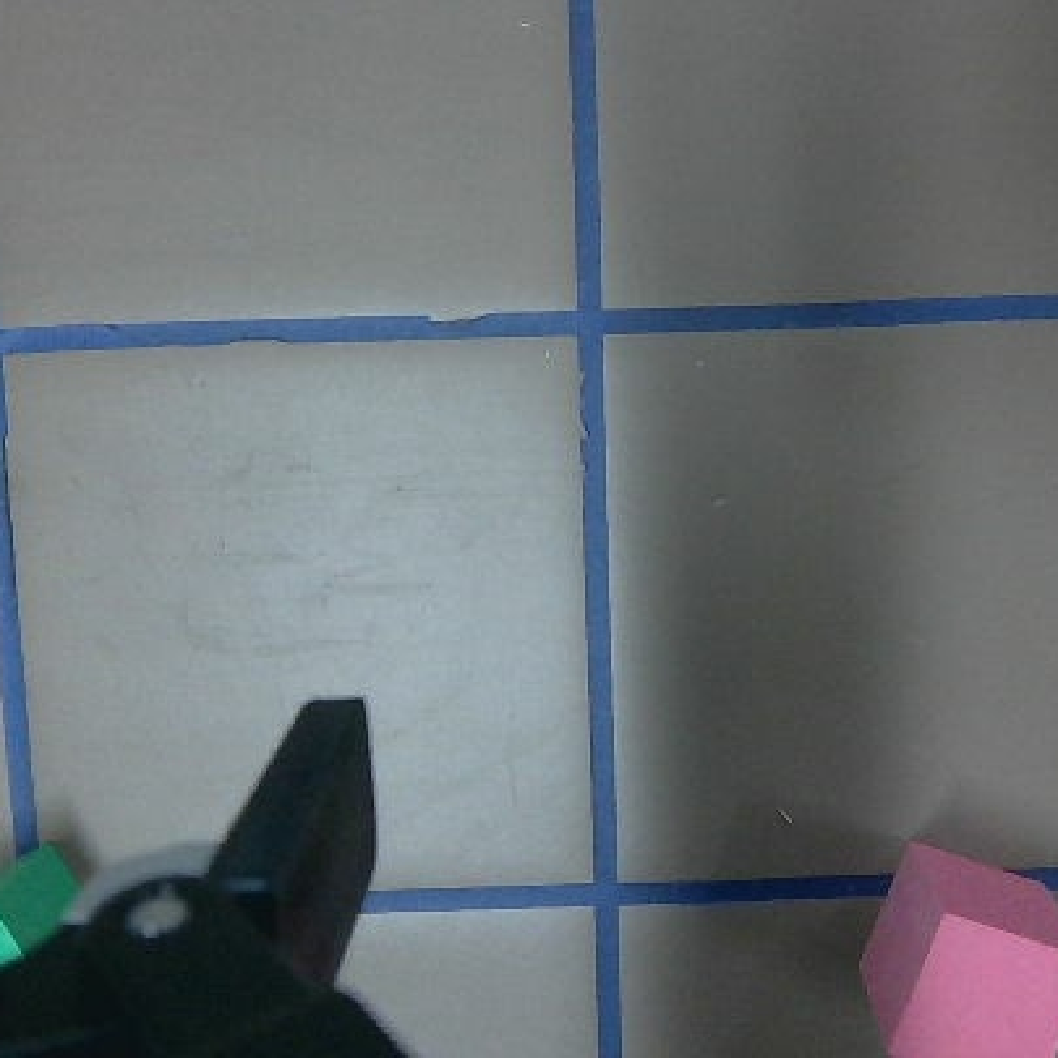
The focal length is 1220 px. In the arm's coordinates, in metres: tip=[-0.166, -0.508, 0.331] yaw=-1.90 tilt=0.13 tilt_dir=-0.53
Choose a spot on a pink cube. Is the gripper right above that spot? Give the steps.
Pink cube: pixel (975, 980)
Spot straight below the gripper: (675, 460)
Offset right in the image ~ 0.106 m
Offset up in the image ~ -0.186 m
Image right, in the arm's axes = (cos(yaw), sin(yaw)) = (cos(-1.90), sin(-1.90)) = (-0.323, -0.946)
Image up, in the arm's axes = (-sin(yaw), cos(yaw)) = (0.946, -0.323)
Move = offset right * image right + offset up * image up = 0.106 * (-0.323, -0.946) + (-0.186) * (0.946, -0.323) = (-0.210, -0.040) m
Goal = tip + move = (-0.166, -0.508) + (-0.210, -0.040) = (-0.376, -0.548) m
Length of the move = sqrt((-0.210)**2 + (-0.040)**2) = 0.214 m
Lined up (within 0.02 m)? 0.214 >= 0.02, so no
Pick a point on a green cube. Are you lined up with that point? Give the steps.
Green cube: pixel (9, 926)
Spot straight below the gripper: (675, 460)
Offset right in the image ~ -0.251 m
Offset up in the image ~ -0.166 m
Image right, in the arm's axes = (cos(yaw), sin(yaw)) = (cos(-1.90), sin(-1.90)) = (-0.323, -0.946)
Image up, in the arm's axes = (-sin(yaw), cos(yaw)) = (0.946, -0.323)
Move = offset right * image right + offset up * image up = -0.251 * (-0.323, -0.946) + (-0.166) * (0.946, -0.323) = (-0.076, 0.291) m
Goal = tip + move = (-0.166, -0.508) + (-0.076, 0.291) = (-0.242, -0.217) m
Length of the move = sqrt((-0.076)**2 + 0.291**2) = 0.301 m
Lined up (within 0.02 m)? 0.301 >= 0.02, so no
